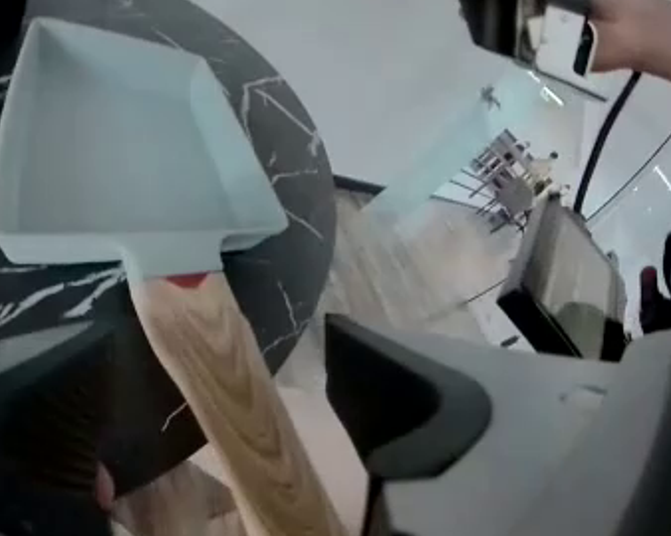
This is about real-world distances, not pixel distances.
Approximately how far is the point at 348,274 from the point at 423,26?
1.265 m

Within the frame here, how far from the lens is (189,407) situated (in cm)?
13.2

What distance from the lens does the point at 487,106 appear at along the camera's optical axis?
1.632m

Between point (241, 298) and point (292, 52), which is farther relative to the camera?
point (292, 52)

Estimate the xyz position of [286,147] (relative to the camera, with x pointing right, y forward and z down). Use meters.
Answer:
(-0.048, 0.310, -0.130)

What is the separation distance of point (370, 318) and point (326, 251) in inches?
58.69

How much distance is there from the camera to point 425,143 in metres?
1.771

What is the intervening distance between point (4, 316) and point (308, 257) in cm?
20.4

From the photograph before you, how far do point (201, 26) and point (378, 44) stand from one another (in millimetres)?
879

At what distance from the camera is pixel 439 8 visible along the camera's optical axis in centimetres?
94.3

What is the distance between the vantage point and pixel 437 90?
1373 mm

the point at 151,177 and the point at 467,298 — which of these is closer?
the point at 151,177

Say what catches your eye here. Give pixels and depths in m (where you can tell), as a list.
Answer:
- pan (114, 155): 0.146 m
- wooden handle (253, 481)

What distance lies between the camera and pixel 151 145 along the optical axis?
0.170m

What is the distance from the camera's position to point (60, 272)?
0.342ft

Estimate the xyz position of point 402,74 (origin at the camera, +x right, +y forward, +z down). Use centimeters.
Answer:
(34.3, 117.4, -80.0)

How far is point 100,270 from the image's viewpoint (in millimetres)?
120

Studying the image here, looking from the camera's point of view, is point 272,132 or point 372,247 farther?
point 372,247
